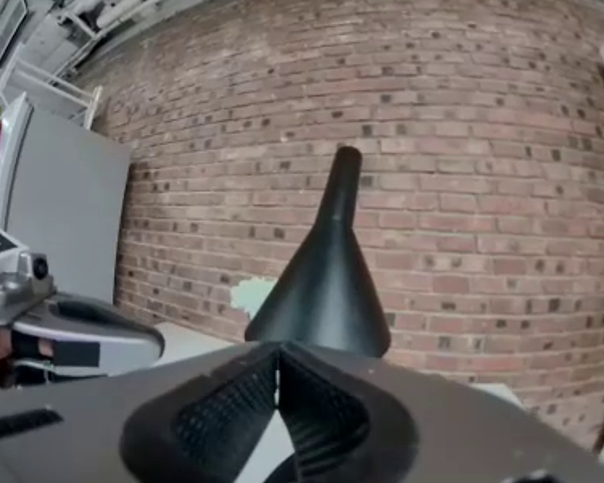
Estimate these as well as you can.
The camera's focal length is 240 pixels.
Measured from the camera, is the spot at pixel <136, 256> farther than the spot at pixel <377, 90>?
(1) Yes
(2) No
1
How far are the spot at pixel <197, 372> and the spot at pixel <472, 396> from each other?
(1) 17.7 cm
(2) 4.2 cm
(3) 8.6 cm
3
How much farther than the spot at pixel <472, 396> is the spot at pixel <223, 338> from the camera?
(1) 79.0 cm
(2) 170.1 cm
1
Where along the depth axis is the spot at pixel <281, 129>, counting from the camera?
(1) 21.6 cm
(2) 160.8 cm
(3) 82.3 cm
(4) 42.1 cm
3
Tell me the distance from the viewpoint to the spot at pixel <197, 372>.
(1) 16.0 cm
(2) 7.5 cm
2
